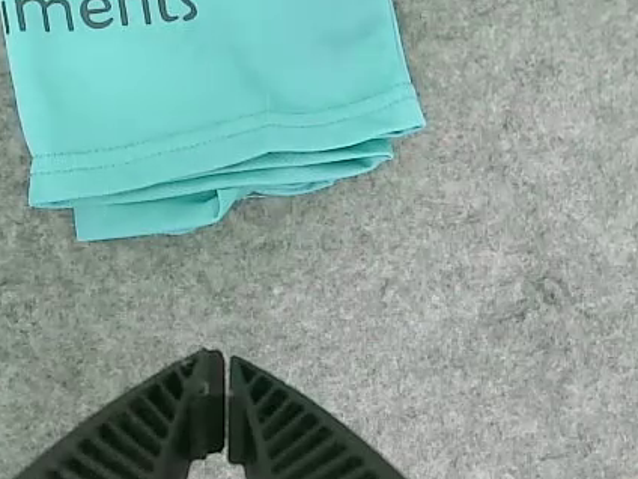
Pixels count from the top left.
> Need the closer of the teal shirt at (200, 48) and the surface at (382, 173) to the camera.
teal shirt at (200, 48)
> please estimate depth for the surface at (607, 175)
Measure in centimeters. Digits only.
32.8
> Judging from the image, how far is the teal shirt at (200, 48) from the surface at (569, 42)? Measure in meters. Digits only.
0.171
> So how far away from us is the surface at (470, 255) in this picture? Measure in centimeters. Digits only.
31.1
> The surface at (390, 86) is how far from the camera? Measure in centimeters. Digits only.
26.9
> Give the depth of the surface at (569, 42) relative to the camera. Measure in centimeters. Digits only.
32.0
